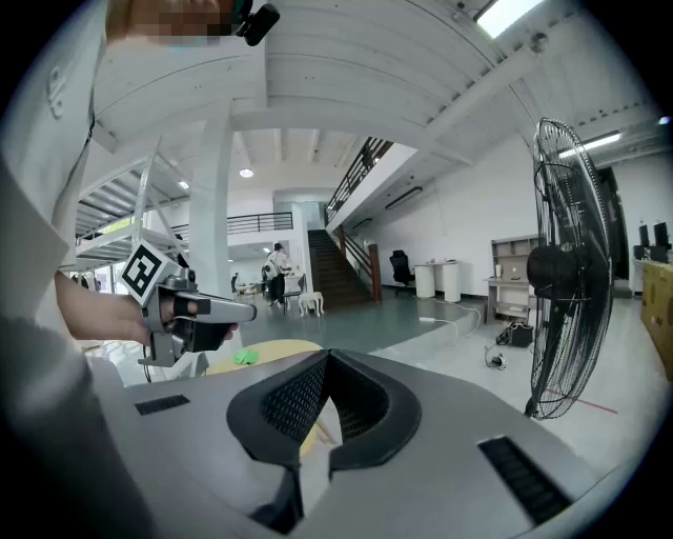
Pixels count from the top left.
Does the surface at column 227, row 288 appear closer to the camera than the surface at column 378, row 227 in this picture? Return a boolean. true
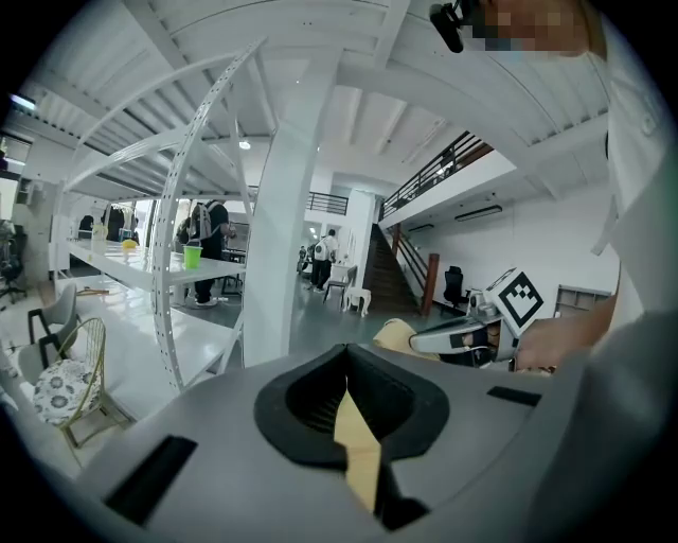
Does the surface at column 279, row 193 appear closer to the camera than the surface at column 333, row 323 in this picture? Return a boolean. true
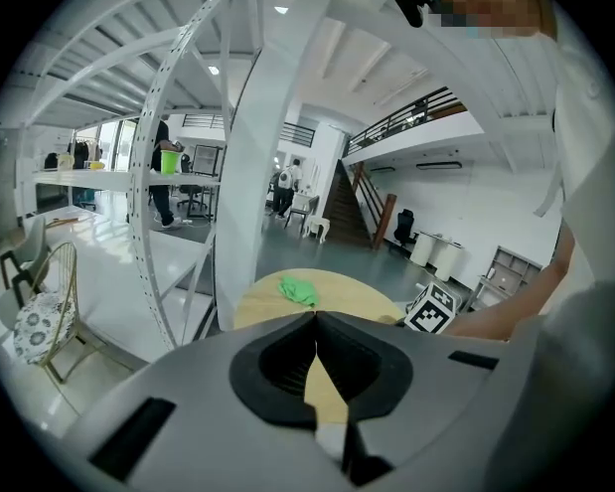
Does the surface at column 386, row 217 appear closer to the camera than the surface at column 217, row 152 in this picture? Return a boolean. false
